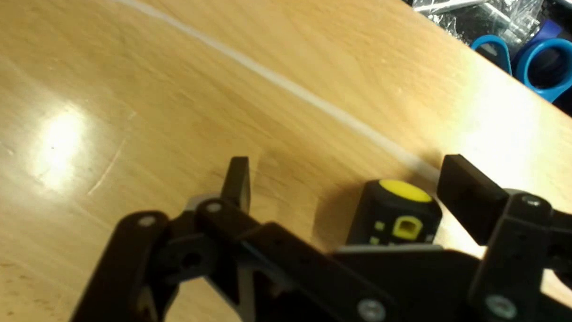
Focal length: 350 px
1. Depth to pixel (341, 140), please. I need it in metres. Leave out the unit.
0.164
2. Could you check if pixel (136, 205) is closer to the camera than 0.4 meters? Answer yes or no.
Yes.
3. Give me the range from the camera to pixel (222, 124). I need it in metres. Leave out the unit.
0.165
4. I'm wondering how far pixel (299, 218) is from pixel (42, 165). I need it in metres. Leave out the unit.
0.128
